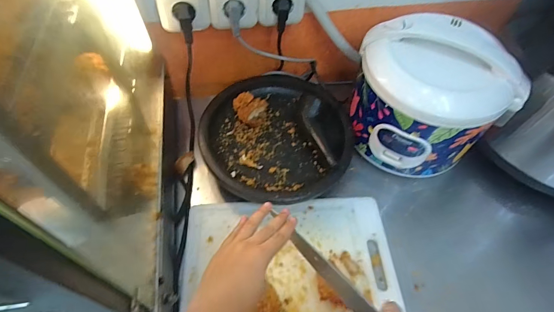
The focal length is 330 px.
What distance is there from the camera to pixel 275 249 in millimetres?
412

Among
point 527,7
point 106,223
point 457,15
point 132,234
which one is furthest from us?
point 457,15

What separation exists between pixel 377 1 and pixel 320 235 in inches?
18.23

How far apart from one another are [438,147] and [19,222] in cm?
55.9

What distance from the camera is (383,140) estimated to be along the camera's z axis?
59.6cm

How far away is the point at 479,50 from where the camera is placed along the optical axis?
21.25 inches

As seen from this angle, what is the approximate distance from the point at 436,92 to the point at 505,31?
15.7cm

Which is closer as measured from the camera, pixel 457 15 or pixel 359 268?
pixel 359 268

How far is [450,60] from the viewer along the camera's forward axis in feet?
1.80

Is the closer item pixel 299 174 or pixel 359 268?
pixel 359 268

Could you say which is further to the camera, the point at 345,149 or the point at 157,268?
the point at 345,149

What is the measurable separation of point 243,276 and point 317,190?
0.870 ft

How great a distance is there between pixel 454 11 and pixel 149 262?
0.67 metres

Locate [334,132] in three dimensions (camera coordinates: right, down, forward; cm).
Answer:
(10.9, -4.6, 63.9)

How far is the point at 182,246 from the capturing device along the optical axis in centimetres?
58.0

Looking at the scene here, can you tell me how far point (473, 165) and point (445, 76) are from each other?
0.744 ft

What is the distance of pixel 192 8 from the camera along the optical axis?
0.53 metres

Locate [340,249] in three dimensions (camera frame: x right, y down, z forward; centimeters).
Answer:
(10.9, 16.1, 58.5)

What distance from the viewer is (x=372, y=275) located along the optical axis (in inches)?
22.21

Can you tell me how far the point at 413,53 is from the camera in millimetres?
559

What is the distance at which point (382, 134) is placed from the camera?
590 mm

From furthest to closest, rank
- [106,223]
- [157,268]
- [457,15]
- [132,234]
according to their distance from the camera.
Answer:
[457,15] → [157,268] → [132,234] → [106,223]

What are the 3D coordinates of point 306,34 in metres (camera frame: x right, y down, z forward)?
(0.061, -0.253, 0.681)
